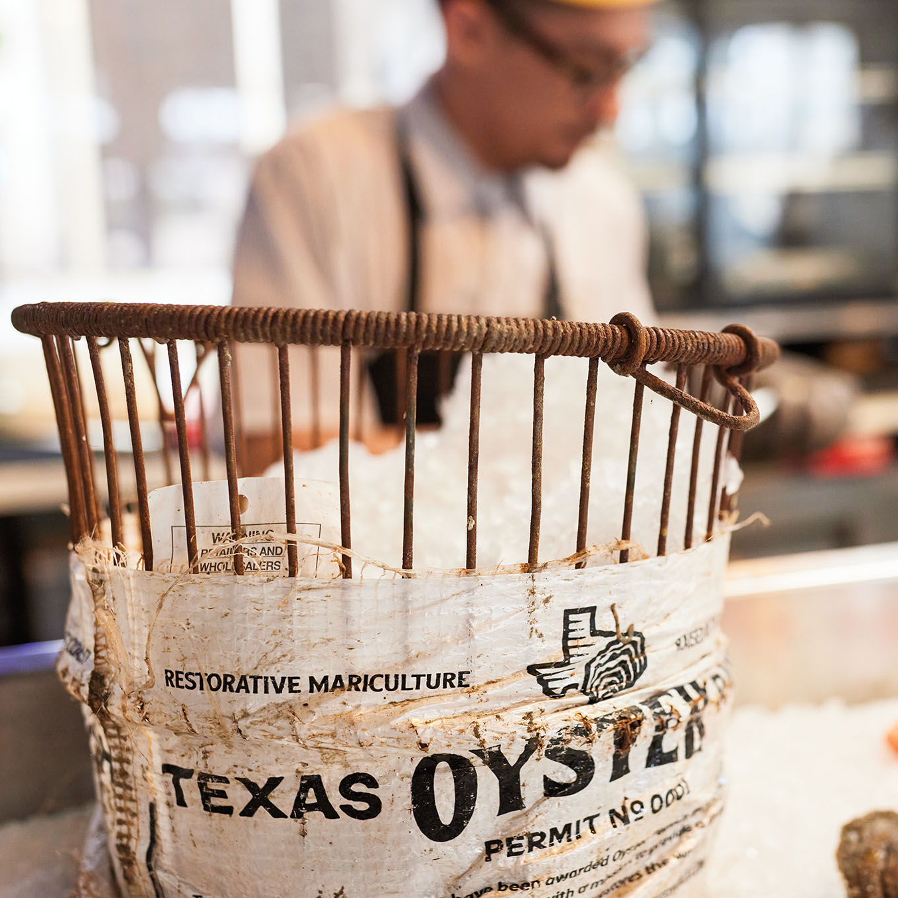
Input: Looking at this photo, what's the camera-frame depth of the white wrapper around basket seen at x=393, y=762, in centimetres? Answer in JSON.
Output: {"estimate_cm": 53.6}
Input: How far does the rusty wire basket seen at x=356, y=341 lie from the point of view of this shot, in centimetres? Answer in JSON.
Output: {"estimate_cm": 49.5}
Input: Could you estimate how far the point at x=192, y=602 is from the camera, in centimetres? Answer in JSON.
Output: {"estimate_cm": 52.9}
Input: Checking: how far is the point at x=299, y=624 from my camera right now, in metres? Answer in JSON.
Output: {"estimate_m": 0.523}
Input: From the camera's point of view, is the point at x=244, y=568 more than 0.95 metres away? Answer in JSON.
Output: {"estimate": false}
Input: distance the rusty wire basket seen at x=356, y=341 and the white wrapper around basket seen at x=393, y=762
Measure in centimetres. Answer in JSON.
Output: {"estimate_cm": 14.6}
